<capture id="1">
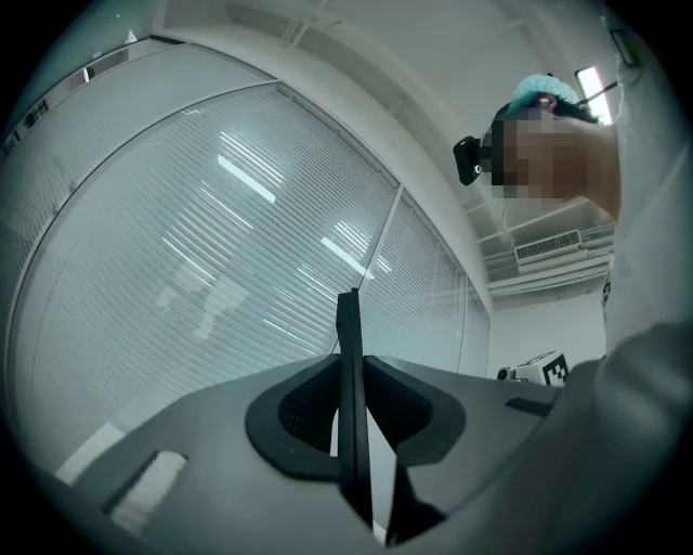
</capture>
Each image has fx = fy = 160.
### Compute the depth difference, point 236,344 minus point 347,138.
approximately -458 millimeters

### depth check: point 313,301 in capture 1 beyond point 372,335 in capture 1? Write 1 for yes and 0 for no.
0

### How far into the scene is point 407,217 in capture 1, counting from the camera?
approximately 976 millimeters

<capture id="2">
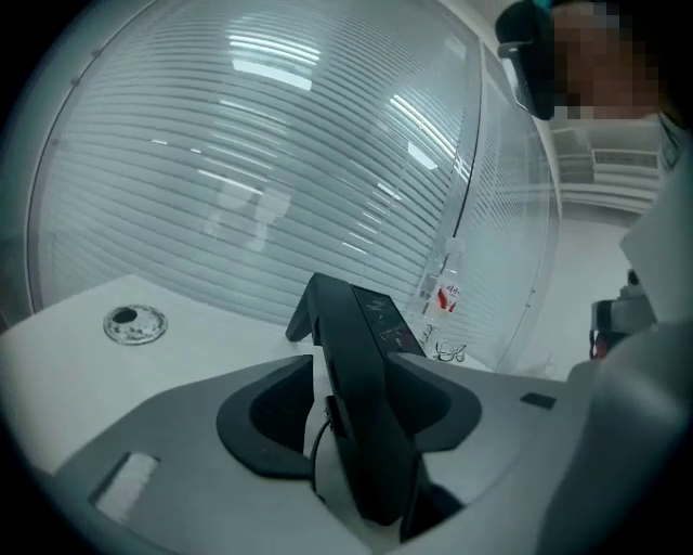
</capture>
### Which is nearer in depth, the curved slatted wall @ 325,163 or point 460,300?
the curved slatted wall @ 325,163

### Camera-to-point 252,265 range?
approximately 234 millimeters

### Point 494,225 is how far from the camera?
approximately 416 millimeters

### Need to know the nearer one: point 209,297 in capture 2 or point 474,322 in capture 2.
point 209,297 in capture 2

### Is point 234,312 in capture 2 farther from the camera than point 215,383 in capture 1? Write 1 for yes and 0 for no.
0

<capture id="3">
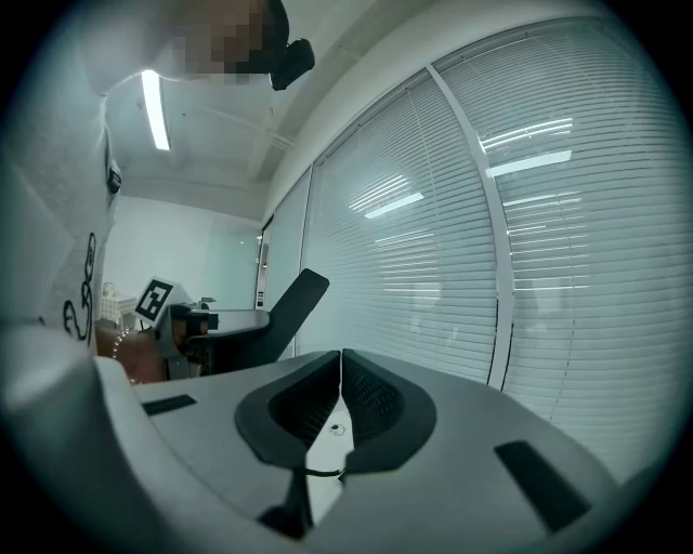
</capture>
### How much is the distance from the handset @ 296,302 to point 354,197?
approximately 707 millimeters

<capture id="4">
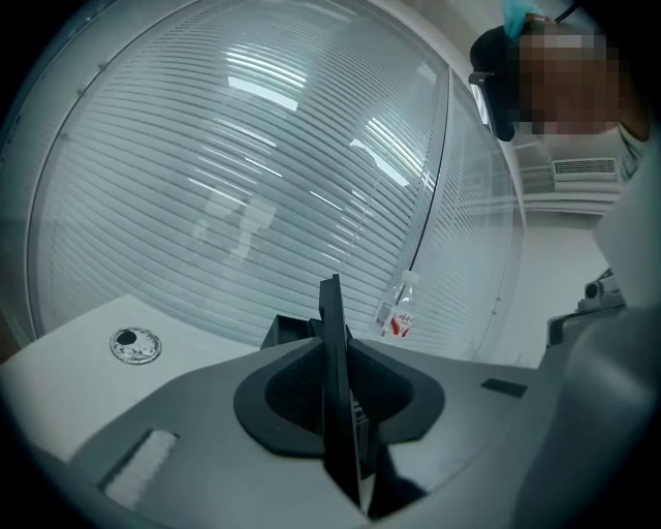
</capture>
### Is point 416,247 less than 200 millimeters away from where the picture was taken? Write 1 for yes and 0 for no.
0

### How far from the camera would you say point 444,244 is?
approximately 436 millimeters

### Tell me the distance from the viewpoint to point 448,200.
approximately 427 millimeters

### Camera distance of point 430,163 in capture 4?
approximately 383 millimeters

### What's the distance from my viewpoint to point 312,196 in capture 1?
approximately 613 millimeters

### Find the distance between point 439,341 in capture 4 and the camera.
approximately 515 millimeters

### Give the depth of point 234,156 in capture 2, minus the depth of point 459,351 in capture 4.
-447 millimeters

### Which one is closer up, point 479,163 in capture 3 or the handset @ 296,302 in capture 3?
the handset @ 296,302 in capture 3

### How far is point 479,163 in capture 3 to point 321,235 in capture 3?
approximately 830 millimeters

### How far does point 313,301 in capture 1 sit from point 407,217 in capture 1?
approximately 812 millimeters

